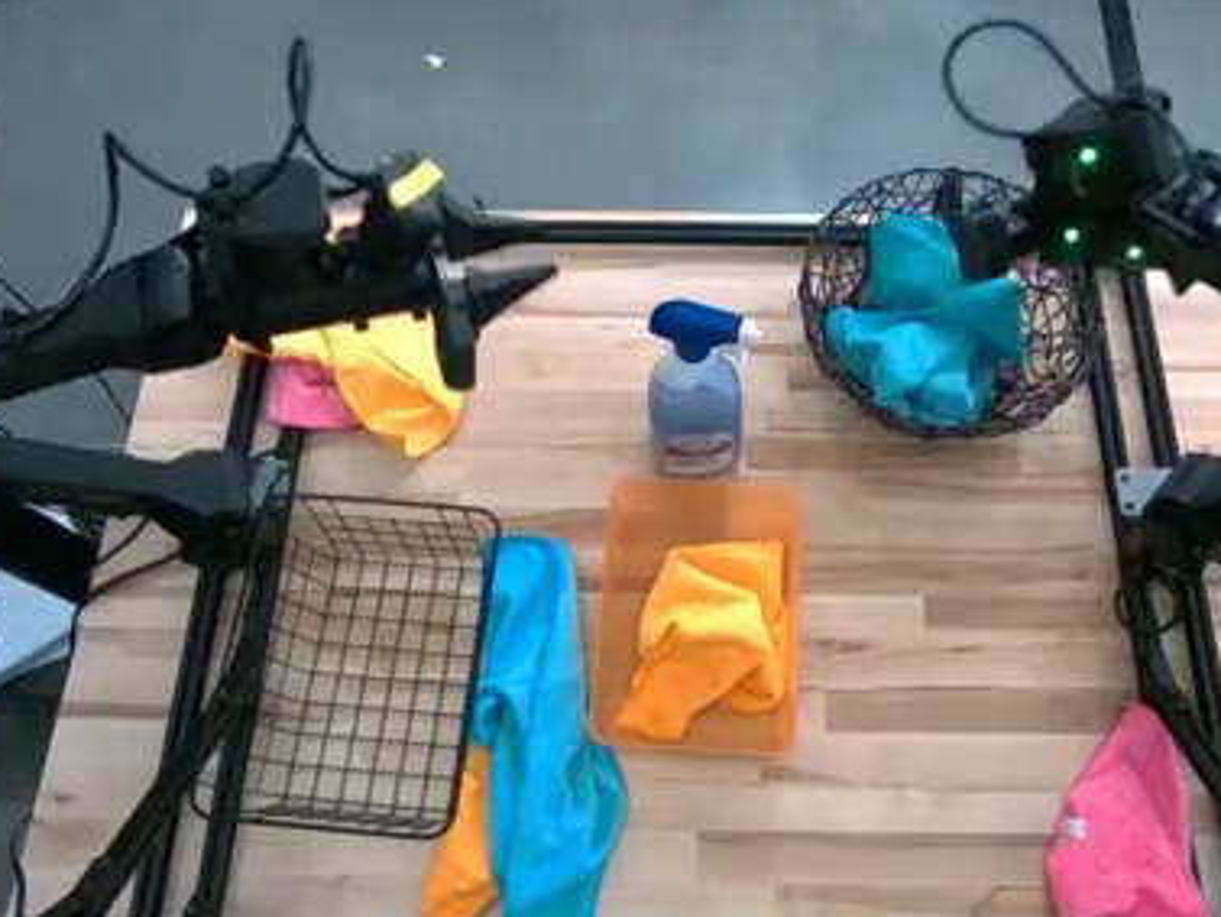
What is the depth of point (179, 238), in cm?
66.9
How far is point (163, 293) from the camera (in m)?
0.651
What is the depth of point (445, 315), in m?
0.677
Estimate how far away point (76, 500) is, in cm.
82.7
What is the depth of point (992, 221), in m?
0.801
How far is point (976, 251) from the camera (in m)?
0.802
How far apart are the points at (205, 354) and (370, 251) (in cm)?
12.5
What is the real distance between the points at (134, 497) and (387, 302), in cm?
33.0
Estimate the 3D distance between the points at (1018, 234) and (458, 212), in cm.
43.6
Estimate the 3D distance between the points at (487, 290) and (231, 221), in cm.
16.9
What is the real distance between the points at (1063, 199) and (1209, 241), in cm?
13.4
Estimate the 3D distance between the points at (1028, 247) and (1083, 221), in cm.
6.4
